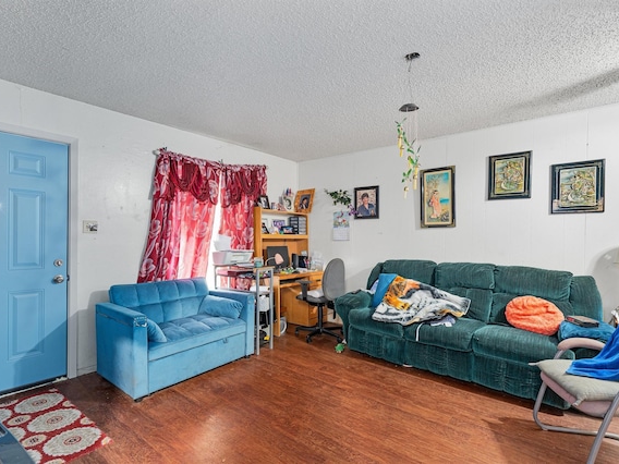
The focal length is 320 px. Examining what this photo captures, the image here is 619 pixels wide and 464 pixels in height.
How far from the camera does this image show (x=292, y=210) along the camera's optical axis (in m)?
5.18

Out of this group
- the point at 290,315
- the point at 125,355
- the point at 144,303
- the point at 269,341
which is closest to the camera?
the point at 125,355

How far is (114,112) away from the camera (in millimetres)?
3169

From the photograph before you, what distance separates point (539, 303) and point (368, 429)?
201 cm

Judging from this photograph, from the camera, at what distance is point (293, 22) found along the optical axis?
1.87 m

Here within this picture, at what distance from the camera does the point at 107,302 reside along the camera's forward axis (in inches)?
119

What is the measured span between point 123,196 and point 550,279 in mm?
4322

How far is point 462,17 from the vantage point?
1.88 meters

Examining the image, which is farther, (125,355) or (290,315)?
(290,315)

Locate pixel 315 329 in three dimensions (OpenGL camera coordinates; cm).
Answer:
(7, -126, -413)

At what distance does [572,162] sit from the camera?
130 inches

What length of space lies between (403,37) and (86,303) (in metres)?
3.45

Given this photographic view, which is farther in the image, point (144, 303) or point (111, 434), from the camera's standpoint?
point (144, 303)

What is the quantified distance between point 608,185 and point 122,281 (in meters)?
4.87

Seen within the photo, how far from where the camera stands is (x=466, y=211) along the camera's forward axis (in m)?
3.91

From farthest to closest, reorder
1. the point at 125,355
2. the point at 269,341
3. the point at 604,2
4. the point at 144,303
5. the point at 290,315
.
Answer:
the point at 290,315, the point at 269,341, the point at 144,303, the point at 125,355, the point at 604,2

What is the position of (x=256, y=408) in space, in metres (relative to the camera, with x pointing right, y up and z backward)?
(-0.41, -1.35, -2.42)

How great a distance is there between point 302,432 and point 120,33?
112 inches

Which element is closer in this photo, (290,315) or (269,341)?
(269,341)

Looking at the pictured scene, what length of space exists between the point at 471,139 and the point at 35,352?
4949mm

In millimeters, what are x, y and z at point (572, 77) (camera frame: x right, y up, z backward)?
(2091, 1230, -2629)

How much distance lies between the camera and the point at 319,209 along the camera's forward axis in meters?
5.16

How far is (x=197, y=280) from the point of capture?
3.60 m
